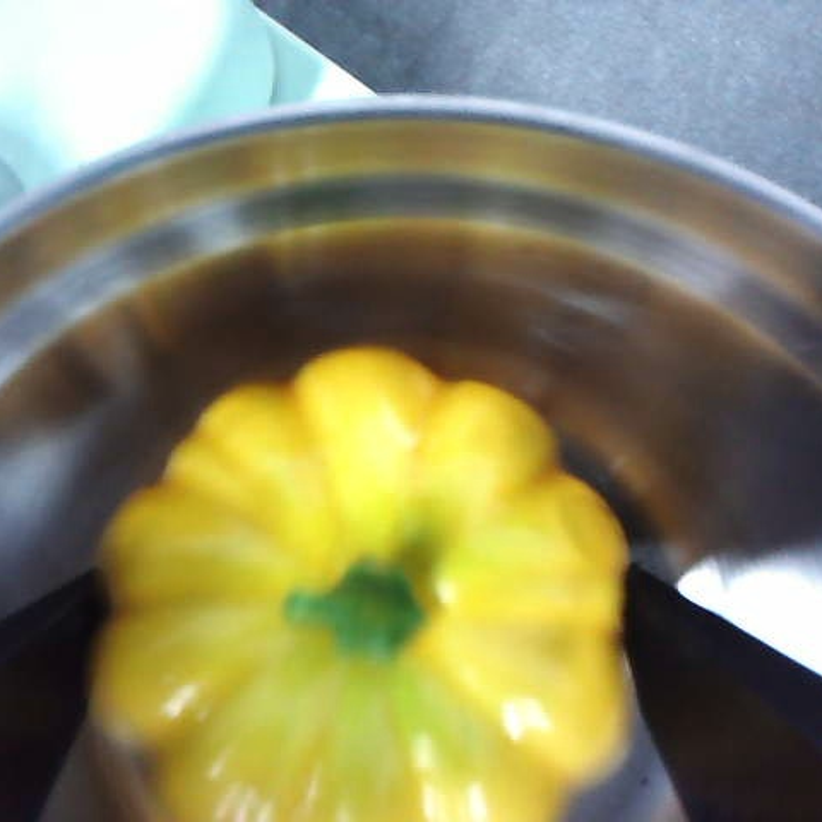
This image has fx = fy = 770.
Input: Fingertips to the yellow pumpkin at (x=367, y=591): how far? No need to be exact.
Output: About 3 cm straight-line.
